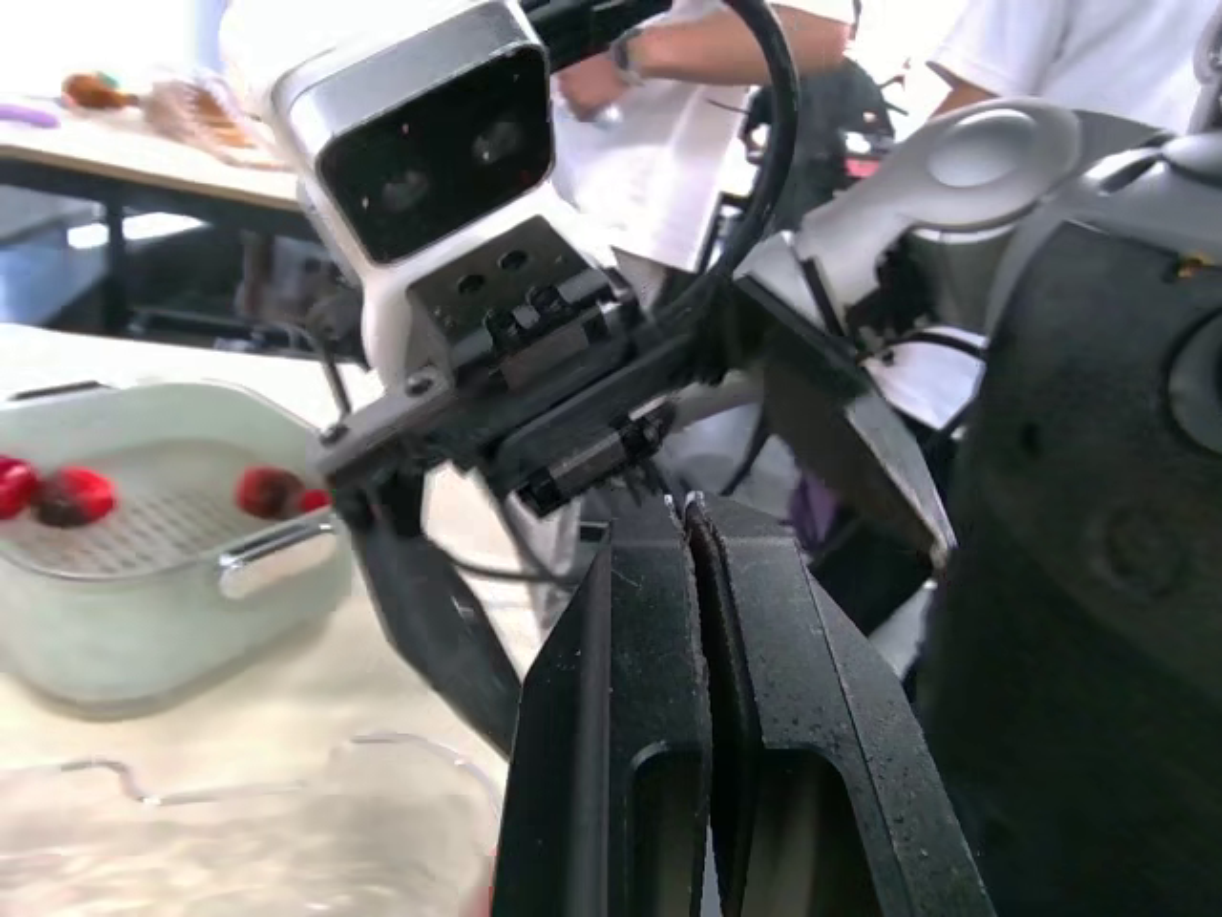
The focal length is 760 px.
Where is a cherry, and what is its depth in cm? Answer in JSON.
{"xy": [73, 497], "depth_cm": 32.6}
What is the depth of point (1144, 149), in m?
0.228
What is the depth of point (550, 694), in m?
0.064
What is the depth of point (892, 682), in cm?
6.5
